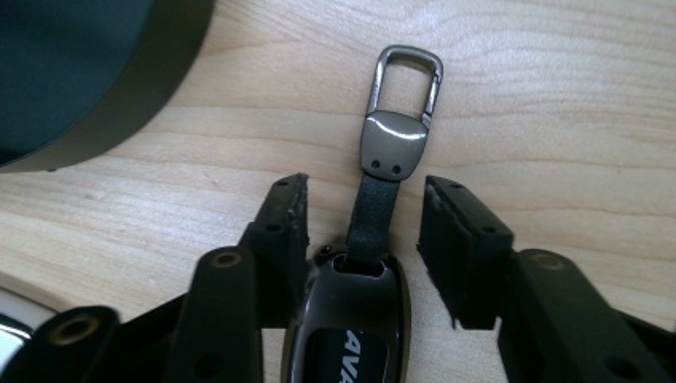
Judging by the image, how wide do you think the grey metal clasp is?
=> approx. 2.1 centimeters
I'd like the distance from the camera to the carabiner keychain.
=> approx. 8.8 centimeters
